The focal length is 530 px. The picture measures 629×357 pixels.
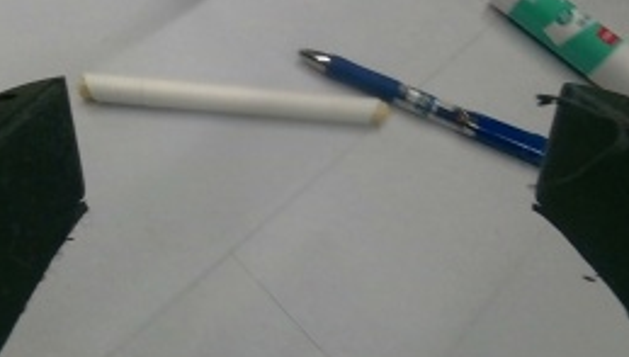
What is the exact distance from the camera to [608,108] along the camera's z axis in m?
0.084

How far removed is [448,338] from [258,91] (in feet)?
0.454

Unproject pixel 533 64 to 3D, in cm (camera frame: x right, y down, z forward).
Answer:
(12.3, -6.5, 30.7)

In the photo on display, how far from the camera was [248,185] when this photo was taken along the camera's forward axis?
23.9 centimetres

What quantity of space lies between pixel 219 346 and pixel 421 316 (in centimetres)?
8.5

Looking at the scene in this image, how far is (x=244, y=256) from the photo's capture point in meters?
0.224

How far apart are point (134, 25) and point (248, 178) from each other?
104 mm

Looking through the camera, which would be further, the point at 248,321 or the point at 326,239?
the point at 326,239

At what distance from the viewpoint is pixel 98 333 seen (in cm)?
19.9

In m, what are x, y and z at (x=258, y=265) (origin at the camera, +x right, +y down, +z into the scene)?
(-0.024, 0.037, 0.224)

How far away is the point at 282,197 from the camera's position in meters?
0.240

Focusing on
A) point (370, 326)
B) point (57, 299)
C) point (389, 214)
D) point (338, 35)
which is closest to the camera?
point (57, 299)

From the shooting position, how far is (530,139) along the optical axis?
0.271 m

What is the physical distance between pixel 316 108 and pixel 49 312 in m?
0.145

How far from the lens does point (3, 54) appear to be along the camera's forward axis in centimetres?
24.2

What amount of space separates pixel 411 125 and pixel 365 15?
7.3cm

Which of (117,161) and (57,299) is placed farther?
(117,161)

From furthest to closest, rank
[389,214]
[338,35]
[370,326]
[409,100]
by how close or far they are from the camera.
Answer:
[338,35] > [409,100] > [389,214] > [370,326]

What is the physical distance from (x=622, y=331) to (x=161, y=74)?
0.244 meters

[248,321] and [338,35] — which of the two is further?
[338,35]

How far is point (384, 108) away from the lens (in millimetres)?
260

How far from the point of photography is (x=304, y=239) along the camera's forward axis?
0.766 ft

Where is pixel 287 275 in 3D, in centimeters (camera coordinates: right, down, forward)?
(-1.2, 4.1, 22.5)
